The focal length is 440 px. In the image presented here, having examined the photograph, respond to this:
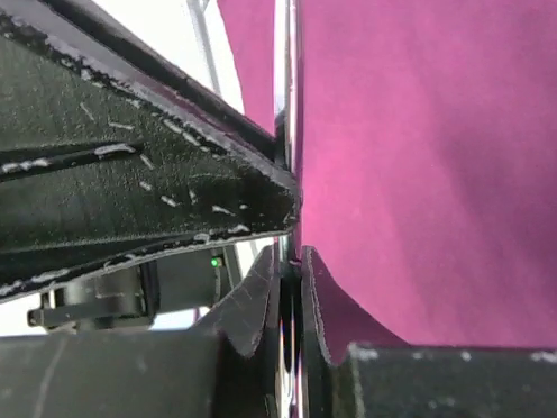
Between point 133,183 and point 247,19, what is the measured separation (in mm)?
289

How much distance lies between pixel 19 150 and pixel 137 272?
299 mm

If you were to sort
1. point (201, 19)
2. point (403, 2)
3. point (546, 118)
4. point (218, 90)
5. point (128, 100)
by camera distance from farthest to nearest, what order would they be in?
point (201, 19)
point (218, 90)
point (403, 2)
point (546, 118)
point (128, 100)

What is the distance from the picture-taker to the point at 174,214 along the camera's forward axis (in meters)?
0.089

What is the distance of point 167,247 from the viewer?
3.63 inches

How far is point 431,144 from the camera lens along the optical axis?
18.1cm

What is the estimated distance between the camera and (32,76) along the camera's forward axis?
0.236 feet

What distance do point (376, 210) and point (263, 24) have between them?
176mm

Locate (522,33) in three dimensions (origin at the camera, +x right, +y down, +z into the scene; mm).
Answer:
(81, -59, 142)

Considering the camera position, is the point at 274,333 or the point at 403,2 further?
the point at 403,2

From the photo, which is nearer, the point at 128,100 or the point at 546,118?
the point at 128,100

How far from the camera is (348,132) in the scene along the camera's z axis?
231 mm

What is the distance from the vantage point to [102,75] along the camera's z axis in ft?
0.244

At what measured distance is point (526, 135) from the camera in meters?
0.144

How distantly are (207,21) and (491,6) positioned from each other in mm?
326

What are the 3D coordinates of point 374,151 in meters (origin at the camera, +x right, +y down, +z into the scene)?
(0.047, -0.028, 0.214)

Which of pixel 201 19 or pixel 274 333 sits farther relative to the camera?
pixel 201 19

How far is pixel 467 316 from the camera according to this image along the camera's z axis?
17.0 cm

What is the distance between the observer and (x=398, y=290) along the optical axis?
205 millimetres

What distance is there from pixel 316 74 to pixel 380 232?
10.3 cm

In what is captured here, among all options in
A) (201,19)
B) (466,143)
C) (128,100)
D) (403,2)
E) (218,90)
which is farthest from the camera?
(201,19)

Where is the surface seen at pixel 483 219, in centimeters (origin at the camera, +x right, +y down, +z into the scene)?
(7.6, 0.4, 16.1)

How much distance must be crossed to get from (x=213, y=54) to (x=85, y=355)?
0.412m
